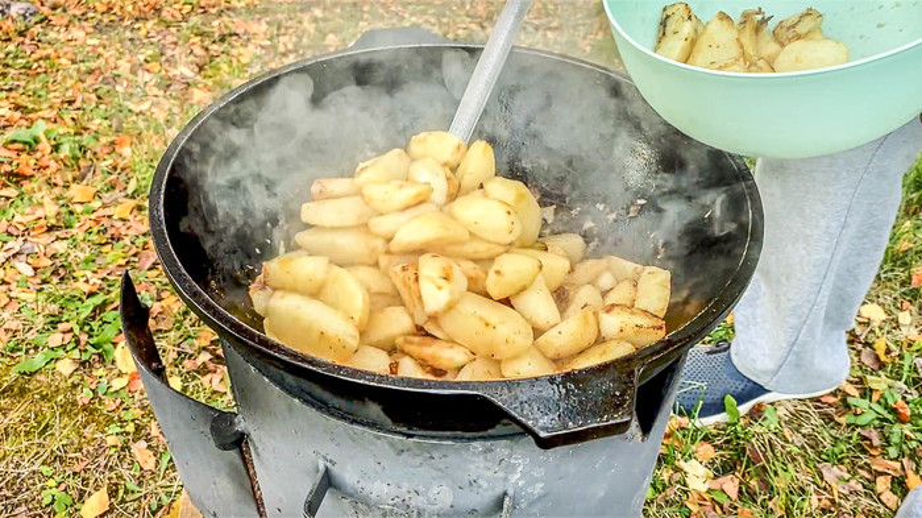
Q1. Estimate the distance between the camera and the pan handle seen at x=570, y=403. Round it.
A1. 30 in.

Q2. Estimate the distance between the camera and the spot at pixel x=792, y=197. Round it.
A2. 48 in.

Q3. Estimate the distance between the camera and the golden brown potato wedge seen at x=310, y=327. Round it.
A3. 35 in.

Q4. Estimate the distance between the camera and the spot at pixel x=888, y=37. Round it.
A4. 38 in.

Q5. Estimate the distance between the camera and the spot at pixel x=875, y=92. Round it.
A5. 32 in.

